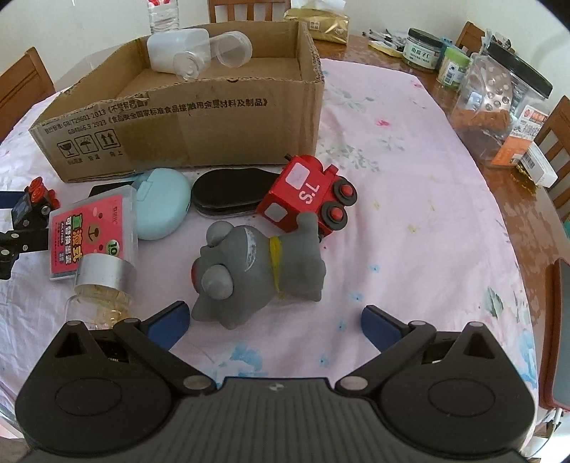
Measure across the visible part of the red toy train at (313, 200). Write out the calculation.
True size ~ 4.9 cm
Opposite edges: (277, 178), (347, 221)
Size in pixels = sqrt((347 - 277)**2 + (221 - 178)**2) = 82 px
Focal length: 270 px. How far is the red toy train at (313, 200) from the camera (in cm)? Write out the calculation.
Distance = focal length * true size / size in pixels = 270 * 4.9 / 82 = 16.1 cm
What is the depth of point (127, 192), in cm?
14.8
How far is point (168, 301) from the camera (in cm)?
15.1
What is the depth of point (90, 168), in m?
0.19
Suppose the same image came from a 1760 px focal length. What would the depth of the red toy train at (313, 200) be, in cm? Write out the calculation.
Distance = focal length * true size / size in pixels = 1760 * 4.9 / 82 = 105.2 cm
